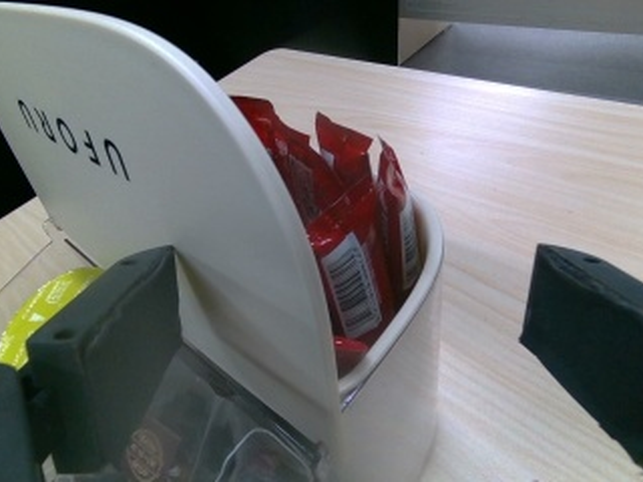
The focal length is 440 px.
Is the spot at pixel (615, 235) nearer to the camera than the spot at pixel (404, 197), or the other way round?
the spot at pixel (404, 197)

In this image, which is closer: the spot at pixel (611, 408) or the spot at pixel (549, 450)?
the spot at pixel (611, 408)

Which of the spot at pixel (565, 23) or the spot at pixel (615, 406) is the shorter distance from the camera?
the spot at pixel (615, 406)

